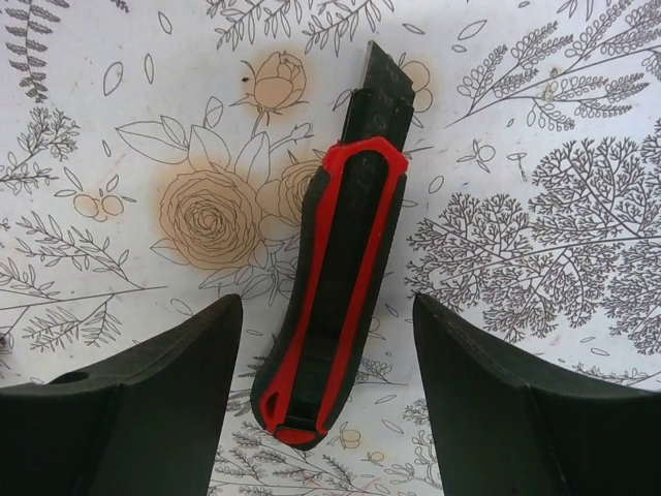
Q: open gripper how much for the red-and-black cutter? Report lengths in cm. Roughly is fine. Reply in plain English.
A: About 3 cm, judging by the image.
Q: how far away is the red-and-black cutter from the camera in this shot
Report lengths in cm. Roughly is fine. Reply in plain English.
A: The depth is 13 cm.
